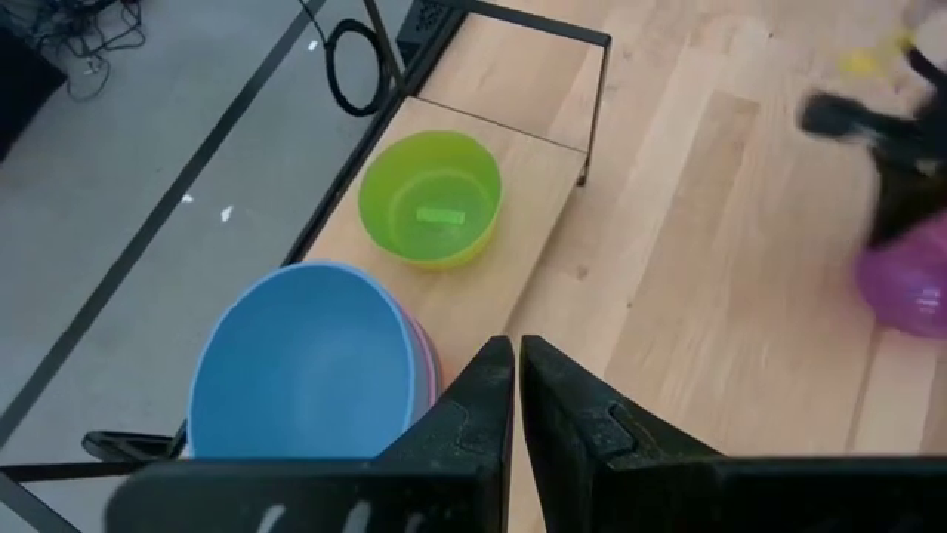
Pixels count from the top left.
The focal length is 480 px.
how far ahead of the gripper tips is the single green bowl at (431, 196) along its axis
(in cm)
34.2 centimetres
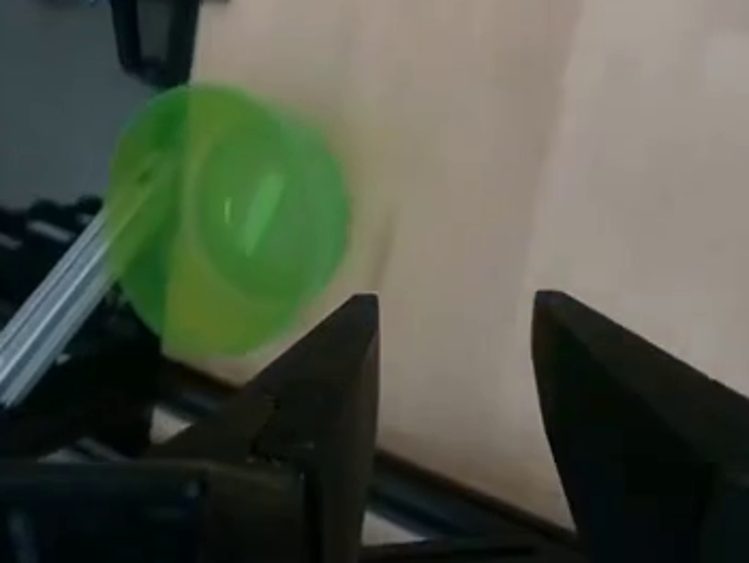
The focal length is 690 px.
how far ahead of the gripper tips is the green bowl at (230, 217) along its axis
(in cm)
22.1 centimetres
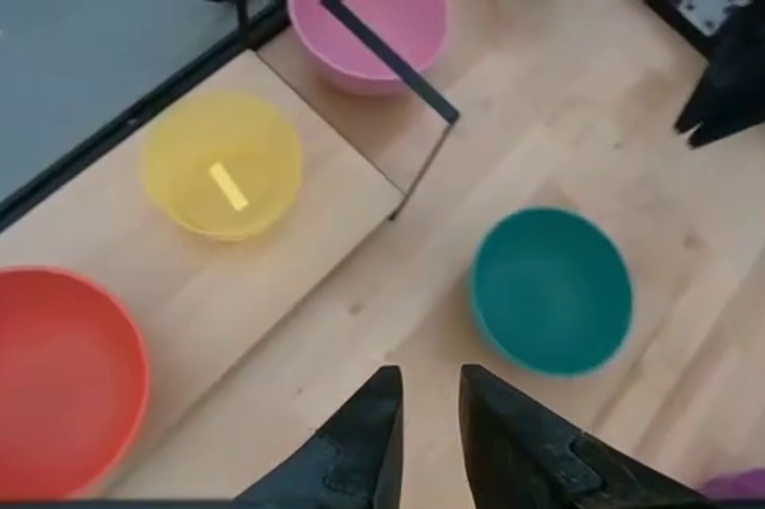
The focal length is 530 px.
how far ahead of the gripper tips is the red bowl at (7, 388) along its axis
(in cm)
21.2 centimetres
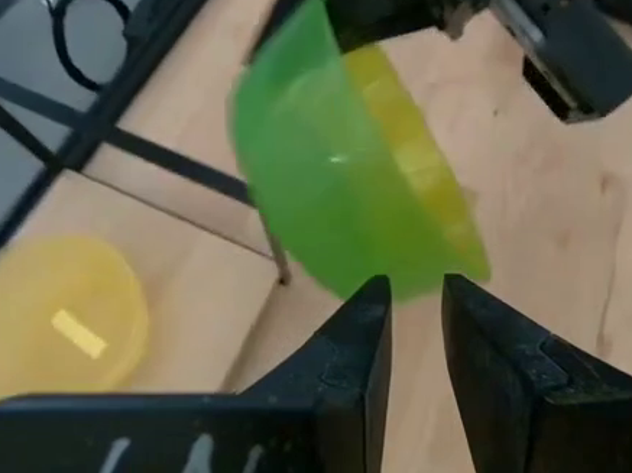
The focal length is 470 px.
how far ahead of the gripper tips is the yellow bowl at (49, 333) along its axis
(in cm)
18.5 centimetres
